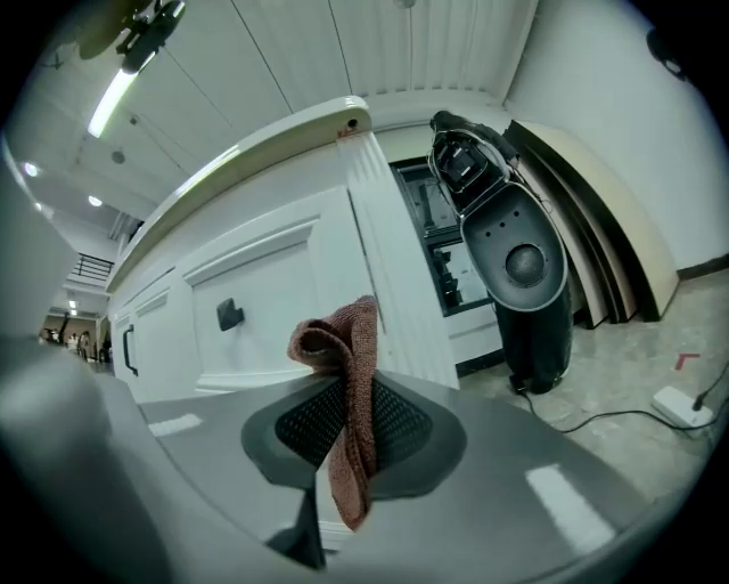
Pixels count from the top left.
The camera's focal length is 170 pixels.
shallower of pixel x=501, y=368 and the cloth seen at x=347, y=400: The cloth seen at x=347, y=400.
the corner post seen at x=387, y=275 depth from viewpoint: 14.7 cm.
depth of pixel x=382, y=311: 14.3 cm.
range to pixel x=314, y=397: 6.6 cm.
dist the cloth seen at x=347, y=400 to the corner post seen at x=387, y=275: 10.1 cm.
nearer item, pixel x=306, y=268 vs pixel x=355, y=317: Pixel x=355, y=317.
pixel x=306, y=268–pixel x=355, y=317 distance: 8.4 cm.
